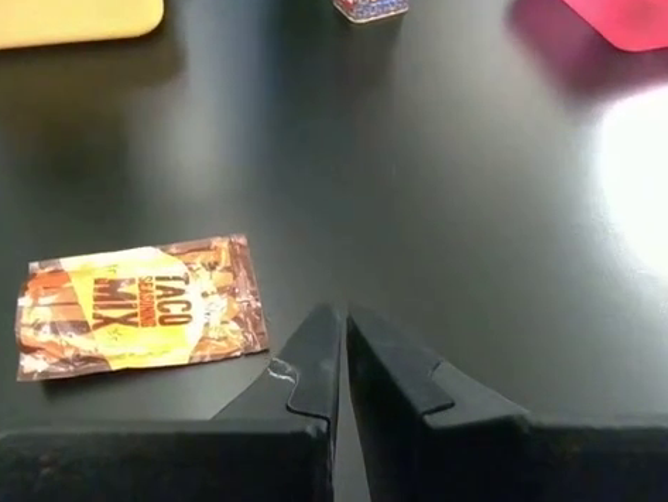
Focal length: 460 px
How far away from the viewer does the taco seasoning packet @ [140, 307] sit? Round it. Answer: 25 cm
What's the distance from my viewpoint to point [319, 197]? Round it. Answer: 31 cm
Say the depth of point [564, 178]. Round it. Answer: 34 cm
Which is closest to the camera between point [309, 238] and point [113, 89]? Answer: Point [309, 238]
How far into the scene is point [578, 292], counting from the camera? Round it. Answer: 29 cm
How far does the camera sit from point [489, 129]? Round it. Answer: 37 cm
What is the distance between the camera and point [215, 150]? Round it. Answer: 33 cm
